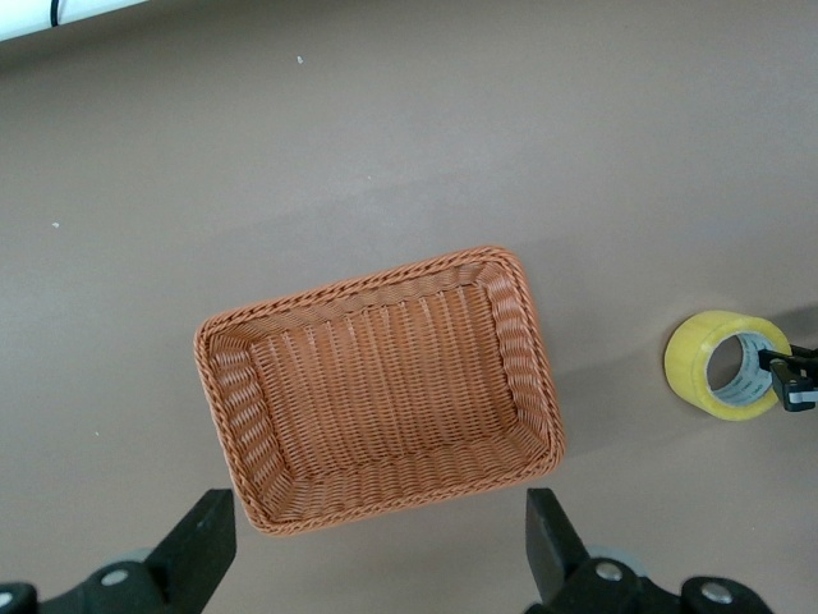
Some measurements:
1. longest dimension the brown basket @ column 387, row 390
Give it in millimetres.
341 millimetres
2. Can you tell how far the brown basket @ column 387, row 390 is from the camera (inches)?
22.1 inches
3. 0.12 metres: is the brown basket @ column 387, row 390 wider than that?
Yes
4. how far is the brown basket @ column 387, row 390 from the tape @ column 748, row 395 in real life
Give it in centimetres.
38.9 centimetres
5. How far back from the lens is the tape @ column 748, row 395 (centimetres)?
52.6 centimetres
